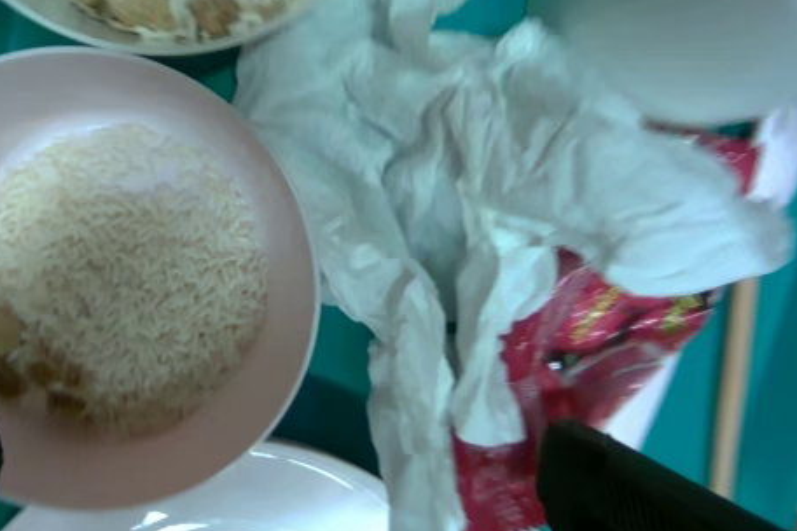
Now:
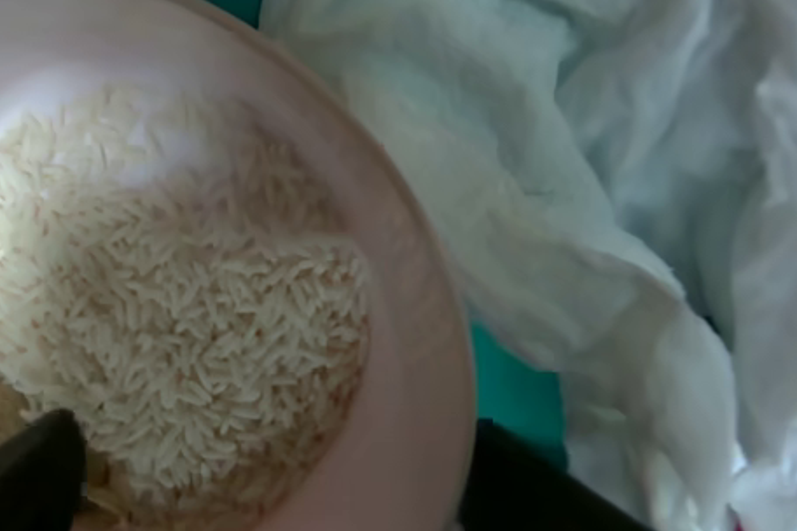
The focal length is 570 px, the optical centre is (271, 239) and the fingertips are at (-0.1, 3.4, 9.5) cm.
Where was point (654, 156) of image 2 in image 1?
[427, 217]
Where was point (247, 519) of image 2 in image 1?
[170, 420]
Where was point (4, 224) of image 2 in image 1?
[37, 203]
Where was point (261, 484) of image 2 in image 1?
[182, 396]
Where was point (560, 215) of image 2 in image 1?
[379, 241]
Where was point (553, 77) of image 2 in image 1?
[381, 168]
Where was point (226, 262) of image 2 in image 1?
[183, 249]
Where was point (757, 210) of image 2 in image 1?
[465, 247]
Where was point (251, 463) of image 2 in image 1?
[178, 381]
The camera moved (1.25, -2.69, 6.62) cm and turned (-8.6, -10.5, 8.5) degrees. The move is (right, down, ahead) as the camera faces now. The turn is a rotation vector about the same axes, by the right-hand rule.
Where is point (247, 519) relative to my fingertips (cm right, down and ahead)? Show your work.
Match in image 1: (170, 420)
Lens distortion: small
Corrected for the turn = (170, 420) rotated by (8.6, 10.5, -8.5) degrees = (297, 333)
Shift in y = 333 - 519 = -186 px
Pixels from centre = 333 - 239 = 94 px
Depth = (focal length * move down - pixels from centre * move ahead) / shift = (570 * (-2.69) - 94 * 6.62) / (-186) = (-1533.3 - 622.28) / (-186) = -2155.58 / (-186) = 11.6 cm
Right of the camera = (x - centre x) * depth / focal length = (247 - 271) * 11.6 / 570 = -0.5 cm
Down from the camera = (y - centre y) * depth / focal length = (519 - 239) * 11.6 / 570 = 5.7 cm
Offset = (right, down, depth) - fingertips = (-0.5, 5.7, 11.6) - (-0.1, 3.4, 9.5) = (-0.4, 2.3, 2.1) cm
Between the fingers? no
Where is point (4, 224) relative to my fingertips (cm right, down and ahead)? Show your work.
Match in image 1: (37, 203)
Lens distortion: small
Corrected for the turn = (37, 203) rotated by (8.6, 10.5, -8.5) degrees = (140, 147)
Shift in x = 140 - 4 = 136 px
Pixels from centre = 140 - 271 = -131 px
Depth = (focal length * move right - pixels from centre * move ahead) / shift = (570 * 1.25 - (-131) * 6.62) / 136 = (712.5 - (-867.22)) / 136 = 1579.72 / 136 = 11.6 cm
Right of the camera = (x - centre x) * depth / focal length = (4 - 271) * 11.6 / 570 = -5.4 cm
Down from the camera = (y - centre y) * depth / focal length = (224 - 239) * 11.6 / 570 = -0.3 cm
Offset = (right, down, depth) - fingertips = (-5.4, -0.3, 11.6) - (-0.1, 3.4, 9.5) = (-5.3, -3.7, 2.1) cm
Between the fingers? no
